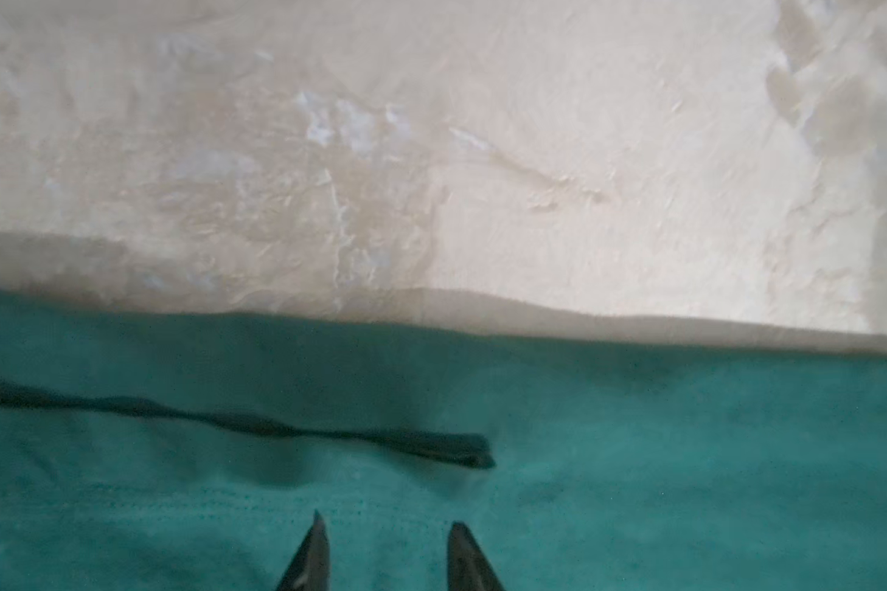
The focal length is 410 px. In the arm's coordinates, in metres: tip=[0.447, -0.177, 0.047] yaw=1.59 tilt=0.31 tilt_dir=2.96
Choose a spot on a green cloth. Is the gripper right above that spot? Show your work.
Green cloth: pixel (728, 516)
Where the gripper would land: (381, 492)
Offset right in the picture ~ 0.106 m
Offset up in the picture ~ -0.013 m
Picture right, in the arm's axes = (cos(yaw), sin(yaw)) = (cos(1.59), sin(1.59)) = (-0.019, 1.000)
Picture up, in the arm's axes = (-sin(yaw), cos(yaw)) = (-1.000, -0.019)
Move = offset right * picture right + offset up * picture up = 0.106 * (-0.019, 1.000) + (-0.013) * (-1.000, -0.019) = (0.011, 0.106) m
Goal = tip + move = (0.447, -0.177) + (0.011, 0.106) = (0.458, -0.071) m
Length of the move = sqrt(0.011**2 + 0.106**2) = 0.107 m
Lined up (within 0.02 m)? 0.107 >= 0.02, so no
